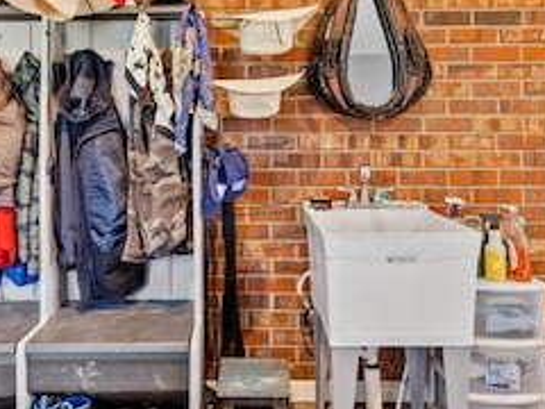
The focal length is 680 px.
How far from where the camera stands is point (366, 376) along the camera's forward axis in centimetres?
296

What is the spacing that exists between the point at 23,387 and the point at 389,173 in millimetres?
1666

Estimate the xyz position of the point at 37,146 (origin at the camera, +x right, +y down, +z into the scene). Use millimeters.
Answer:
(-899, -227, 2542)

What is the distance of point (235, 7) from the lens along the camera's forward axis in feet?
9.44

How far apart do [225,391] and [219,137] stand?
1.04 m

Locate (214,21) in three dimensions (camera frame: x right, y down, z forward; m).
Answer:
(-0.24, -0.76, 2.74)

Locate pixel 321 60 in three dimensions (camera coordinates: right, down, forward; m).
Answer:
(0.20, -0.61, 2.82)

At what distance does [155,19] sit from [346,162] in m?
1.03

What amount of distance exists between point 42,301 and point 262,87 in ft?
3.79

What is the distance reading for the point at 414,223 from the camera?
8.24 feet

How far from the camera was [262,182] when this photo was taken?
2.96m

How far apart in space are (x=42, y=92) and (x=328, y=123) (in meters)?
1.20

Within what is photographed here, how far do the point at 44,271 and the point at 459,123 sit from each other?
182cm

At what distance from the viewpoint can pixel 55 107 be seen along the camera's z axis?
8.19 feet

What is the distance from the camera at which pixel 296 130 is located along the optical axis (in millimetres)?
2940

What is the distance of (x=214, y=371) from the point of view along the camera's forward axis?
3.03m

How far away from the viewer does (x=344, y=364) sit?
7.62 feet

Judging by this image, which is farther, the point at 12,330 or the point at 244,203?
the point at 244,203

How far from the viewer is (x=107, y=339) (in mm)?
2366

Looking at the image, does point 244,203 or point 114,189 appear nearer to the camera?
point 114,189
